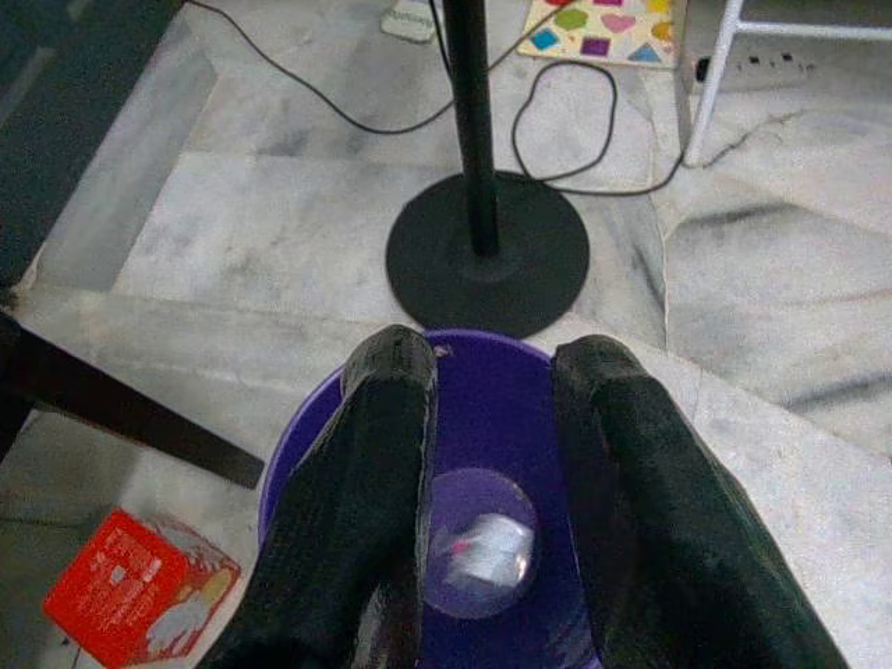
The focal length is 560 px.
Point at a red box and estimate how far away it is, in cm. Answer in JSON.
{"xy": [141, 591], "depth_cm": 55.5}
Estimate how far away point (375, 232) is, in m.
0.851
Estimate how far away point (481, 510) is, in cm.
66.1
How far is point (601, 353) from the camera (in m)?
0.087
